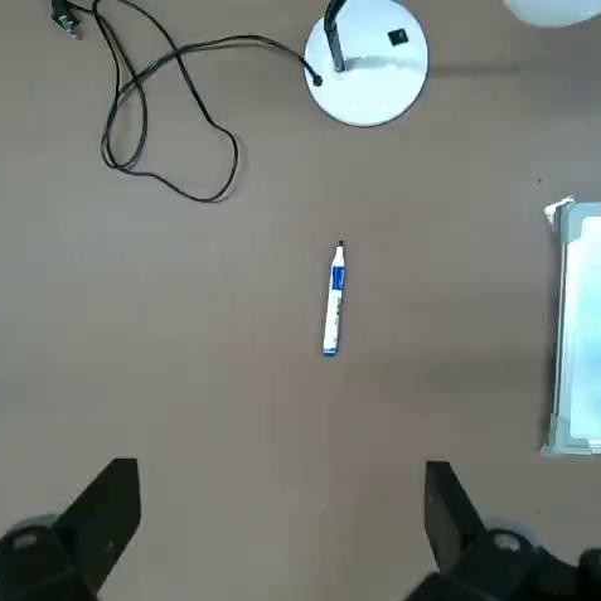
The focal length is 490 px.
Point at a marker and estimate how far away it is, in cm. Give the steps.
Pixel: (334, 299)
Edges: (329, 356), (340, 240)
Size in pixels = √((340 − 329)² + (356 − 240)²) = 117 px
Physical size ≈ 13.7 cm
Distance from the camera = focal length × physical size ÷ size in pixels = 490 × 13.7 ÷ 117 = 57.4 cm
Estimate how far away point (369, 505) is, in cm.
61.0
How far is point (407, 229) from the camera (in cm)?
57.7
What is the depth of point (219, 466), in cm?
61.5
